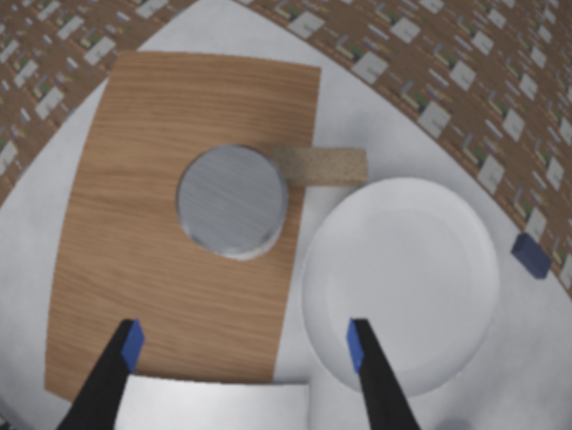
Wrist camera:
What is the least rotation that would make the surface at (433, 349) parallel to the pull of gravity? 89°
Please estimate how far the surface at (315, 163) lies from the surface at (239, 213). 12 centimeters
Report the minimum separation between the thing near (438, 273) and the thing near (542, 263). 4 centimeters
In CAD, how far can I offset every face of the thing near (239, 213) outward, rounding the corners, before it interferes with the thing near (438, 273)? 3 centimeters
